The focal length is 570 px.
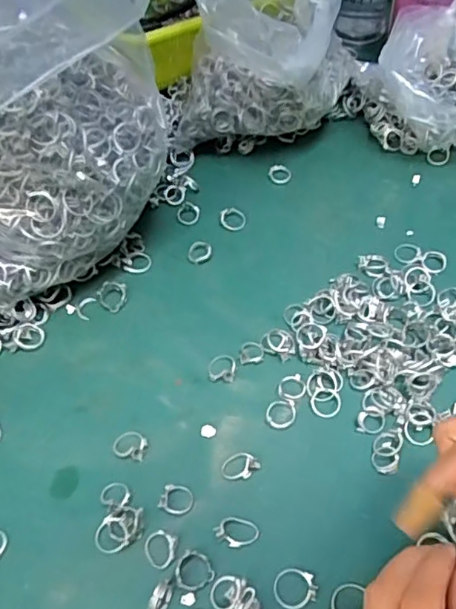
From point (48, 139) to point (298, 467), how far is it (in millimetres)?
264

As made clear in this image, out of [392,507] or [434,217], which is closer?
[392,507]

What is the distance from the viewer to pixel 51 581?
0.346 m

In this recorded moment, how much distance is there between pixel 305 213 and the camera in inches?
20.44

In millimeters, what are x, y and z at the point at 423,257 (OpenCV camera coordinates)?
(164, -39, 467)

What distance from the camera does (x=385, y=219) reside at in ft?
1.633

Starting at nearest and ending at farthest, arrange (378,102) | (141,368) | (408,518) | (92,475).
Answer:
(408,518), (92,475), (141,368), (378,102)

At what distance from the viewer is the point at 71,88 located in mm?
397

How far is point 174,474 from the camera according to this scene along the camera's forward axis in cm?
37.6

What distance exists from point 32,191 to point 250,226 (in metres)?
0.192

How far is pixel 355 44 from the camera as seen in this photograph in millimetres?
679

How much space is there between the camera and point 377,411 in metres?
0.385

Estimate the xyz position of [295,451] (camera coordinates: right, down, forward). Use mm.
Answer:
(46, 99, 378)

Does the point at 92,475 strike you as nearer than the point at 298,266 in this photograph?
Yes

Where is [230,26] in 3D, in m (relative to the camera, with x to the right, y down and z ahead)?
(0.003, -0.212, 0.449)

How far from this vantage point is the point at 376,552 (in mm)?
334

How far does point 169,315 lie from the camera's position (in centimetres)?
46.1

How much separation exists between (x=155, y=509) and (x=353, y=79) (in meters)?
0.461

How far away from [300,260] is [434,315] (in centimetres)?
12.3

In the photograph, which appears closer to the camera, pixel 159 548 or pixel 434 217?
pixel 159 548

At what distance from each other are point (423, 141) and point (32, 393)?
41.4cm

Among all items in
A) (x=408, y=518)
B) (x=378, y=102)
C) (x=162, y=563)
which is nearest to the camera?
(x=408, y=518)

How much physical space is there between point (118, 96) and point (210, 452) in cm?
25.8
